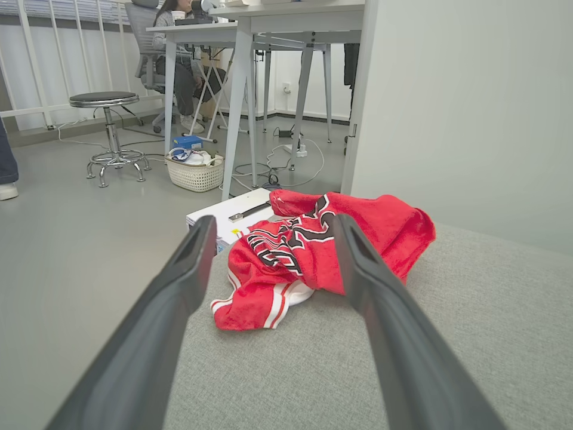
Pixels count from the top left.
Find how much deeper the stool at (110, 131) is than the garment at (311, 257) in this image. Report lengths in inches. No need to be exact. Answer: 46 inches
How far into the scene is the white basket at (194, 170), counting from the camera (inches)? No need to be exact. Answer: 56 inches
At what distance from the camera does pixel (75, 116) appear (inches)? No need to be exact. Answer: 96 inches
Compare the depth of pixel (305, 261) and pixel (564, 81). Which is farther? Answer: Pixel (564, 81)
